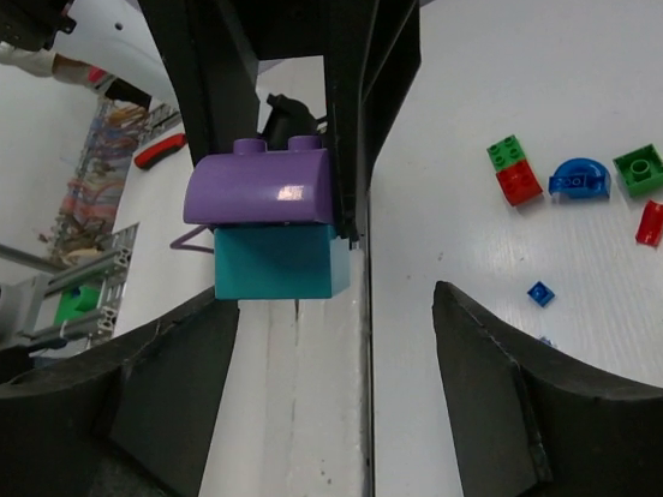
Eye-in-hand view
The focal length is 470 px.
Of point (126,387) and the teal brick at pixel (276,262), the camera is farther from the teal brick at pixel (276,262).
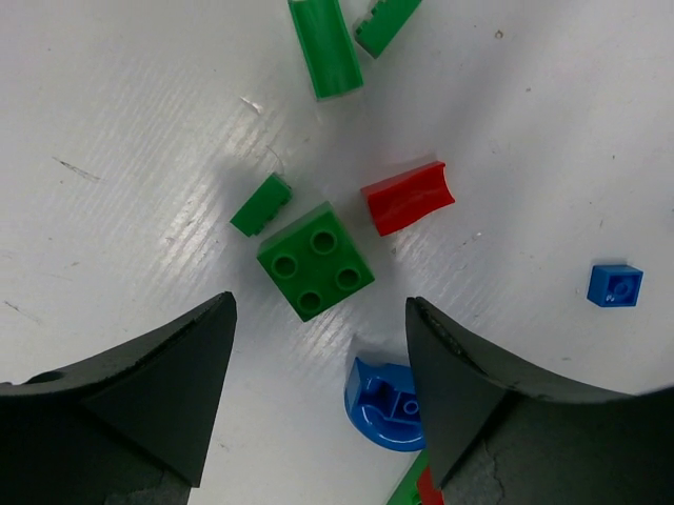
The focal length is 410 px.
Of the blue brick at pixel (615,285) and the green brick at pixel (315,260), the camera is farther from the blue brick.
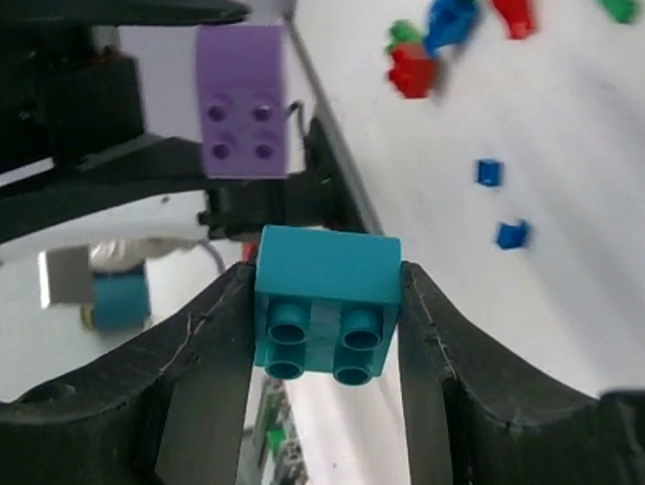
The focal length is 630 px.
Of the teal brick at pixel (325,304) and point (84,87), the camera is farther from point (84,87).
